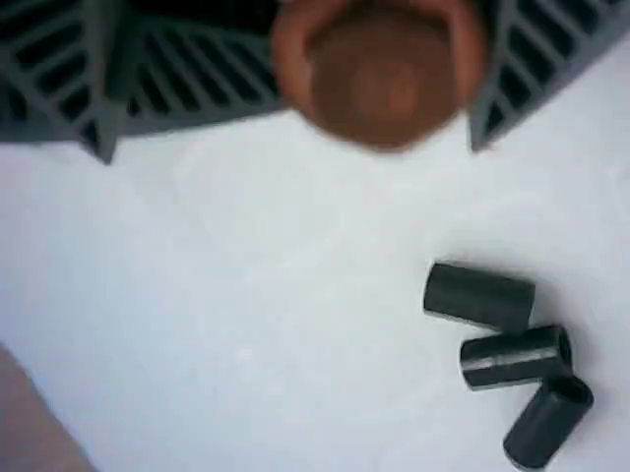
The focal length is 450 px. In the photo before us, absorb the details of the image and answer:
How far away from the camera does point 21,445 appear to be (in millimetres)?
209

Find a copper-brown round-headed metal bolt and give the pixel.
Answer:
(380,74)
